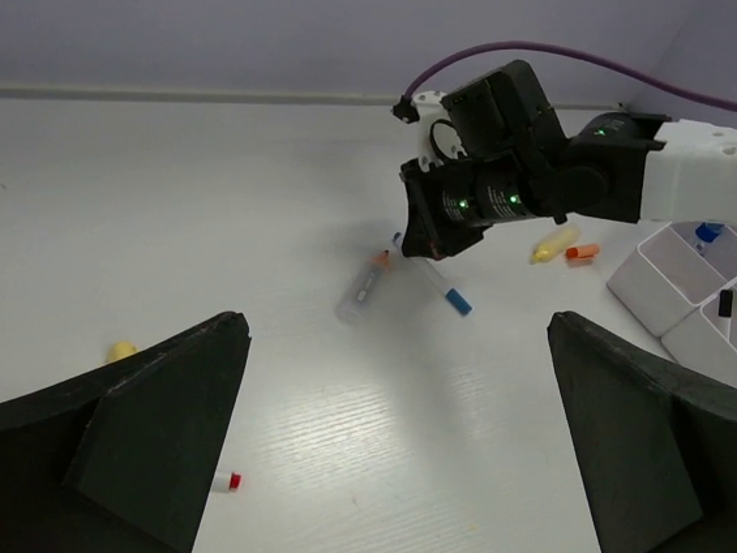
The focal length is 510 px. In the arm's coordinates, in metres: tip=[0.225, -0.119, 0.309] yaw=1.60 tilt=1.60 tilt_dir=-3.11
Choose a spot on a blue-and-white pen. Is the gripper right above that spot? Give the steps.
Blue-and-white pen: pixel (453, 296)
Spot straight below the gripper: (298, 547)
Gap right in the picture ≈ 0.129 m
Gap up in the picture ≈ 0.247 m
Picture right, in the arm's axes = (cos(yaw), sin(yaw)) = (cos(1.60), sin(1.60)) = (-0.029, 1.000)
Picture up, in the arm's axes = (-sin(yaw), cos(yaw)) = (-1.000, -0.029)
Move = gap right * picture right + gap up * picture up = 0.129 * (-0.029, 1.000) + 0.247 * (-1.000, -0.029) = (-0.251, 0.122) m
Goal = tip + move = (0.225, -0.119) + (-0.251, 0.122) = (-0.026, 0.003) m
Distance to move = sqrt((-0.251)^2 + 0.122^2) = 0.279 m
Lined up (within 0.02 m)? 0.279 >= 0.02, so no
